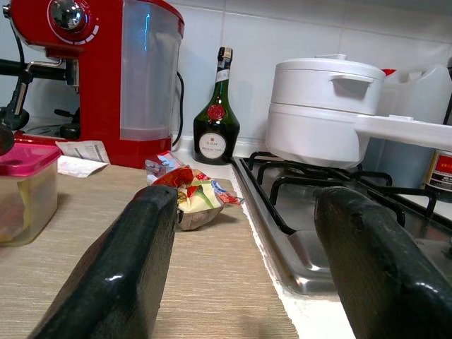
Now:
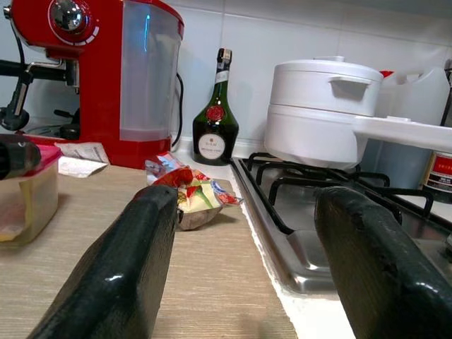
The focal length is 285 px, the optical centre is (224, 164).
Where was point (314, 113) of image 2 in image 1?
[316, 112]
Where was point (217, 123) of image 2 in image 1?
[217, 122]
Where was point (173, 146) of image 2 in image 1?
[173, 145]
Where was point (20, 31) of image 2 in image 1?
[19, 30]
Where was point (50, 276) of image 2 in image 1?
[49, 277]
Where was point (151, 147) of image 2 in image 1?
[151, 146]
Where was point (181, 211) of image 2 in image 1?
[181, 211]
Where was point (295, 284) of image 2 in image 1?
[297, 286]
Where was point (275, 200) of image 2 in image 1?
[276, 200]
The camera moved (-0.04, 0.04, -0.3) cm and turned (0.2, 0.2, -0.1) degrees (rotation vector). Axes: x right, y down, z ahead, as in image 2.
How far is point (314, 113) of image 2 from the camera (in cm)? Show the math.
Match in image 1: (316, 112)
Lens distortion: small
Without the rotation = (316, 112) rotated by (-0.2, -0.2, 0.1) degrees = (315, 113)
Parallax in x = 315 − 314 = 1 px, too small to triangulate
Depth ≈ 47.2 cm
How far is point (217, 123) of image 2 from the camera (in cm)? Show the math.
Match in image 1: (217, 122)
Lens distortion: small
Without the rotation = (217, 122) rotated by (-0.2, -0.2, 0.1) degrees = (216, 123)
Parallax in x = 216 − 217 = -1 px, too small to triangulate
Depth ≈ 59.5 cm
